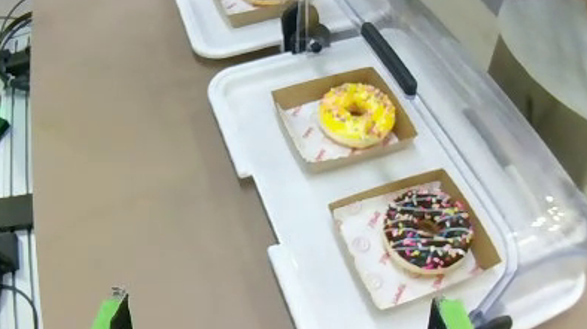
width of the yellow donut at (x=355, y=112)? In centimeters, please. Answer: It measures about 9.0 cm.
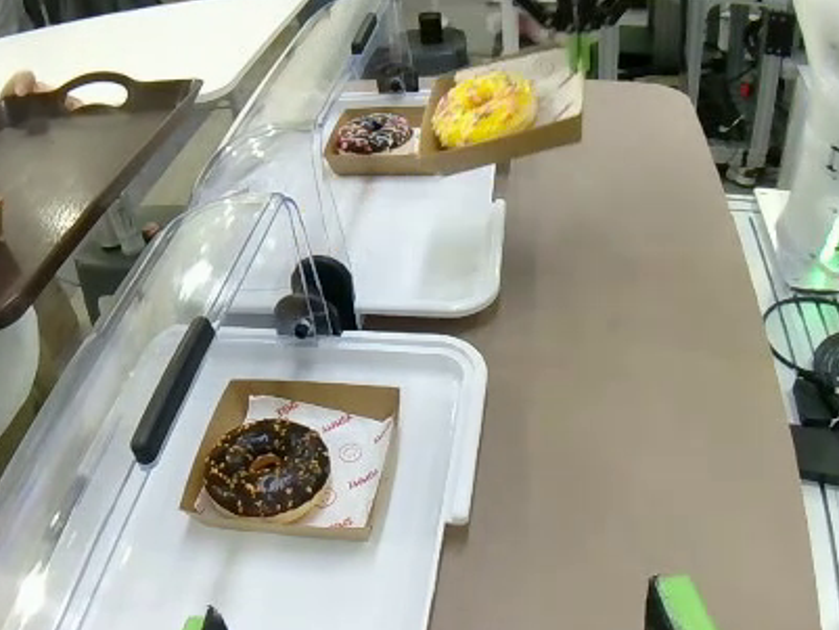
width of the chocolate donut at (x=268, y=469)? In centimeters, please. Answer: It measures about 9.0 cm.
